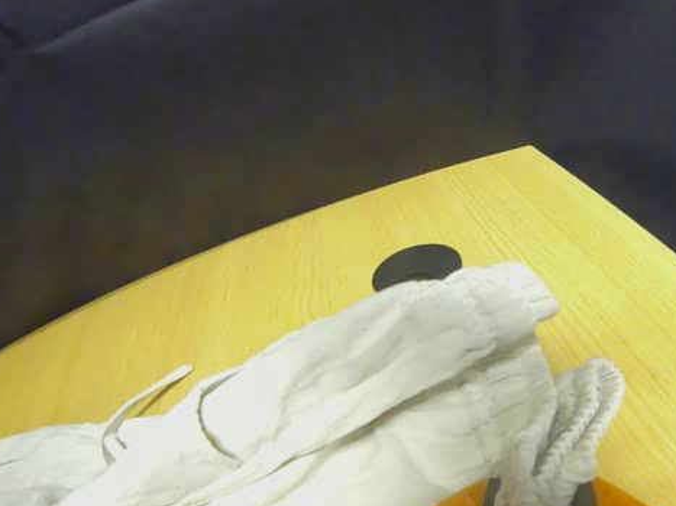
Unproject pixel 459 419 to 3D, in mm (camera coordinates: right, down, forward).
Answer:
(39, 66, 146)

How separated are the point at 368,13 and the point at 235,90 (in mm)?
100

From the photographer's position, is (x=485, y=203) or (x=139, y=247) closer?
(x=485, y=203)

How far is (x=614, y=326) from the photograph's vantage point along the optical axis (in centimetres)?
17.1

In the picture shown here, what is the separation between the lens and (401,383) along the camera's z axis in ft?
0.533

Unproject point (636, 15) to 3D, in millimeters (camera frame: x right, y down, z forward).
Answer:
(200, -219, 259)

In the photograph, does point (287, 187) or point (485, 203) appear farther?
point (287, 187)

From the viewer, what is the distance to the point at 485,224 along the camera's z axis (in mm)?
281

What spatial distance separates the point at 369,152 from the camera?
0.353 metres

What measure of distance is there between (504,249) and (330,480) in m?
0.173

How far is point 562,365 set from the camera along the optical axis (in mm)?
162

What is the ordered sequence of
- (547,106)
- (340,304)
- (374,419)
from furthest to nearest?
(547,106) > (340,304) > (374,419)

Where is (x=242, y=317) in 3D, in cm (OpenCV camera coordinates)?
(-6.2, 4.3, 28.5)

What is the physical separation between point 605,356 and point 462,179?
22.2cm

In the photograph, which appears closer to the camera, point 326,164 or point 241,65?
point 241,65

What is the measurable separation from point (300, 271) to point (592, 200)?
20.1 cm

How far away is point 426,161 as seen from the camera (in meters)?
0.369

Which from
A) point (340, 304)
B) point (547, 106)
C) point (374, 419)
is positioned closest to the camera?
point (374, 419)

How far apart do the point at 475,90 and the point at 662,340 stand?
0.244 meters

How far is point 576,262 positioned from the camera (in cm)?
21.9

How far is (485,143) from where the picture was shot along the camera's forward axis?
36.0 cm

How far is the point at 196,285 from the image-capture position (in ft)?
1.138

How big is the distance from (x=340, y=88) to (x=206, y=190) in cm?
13.1
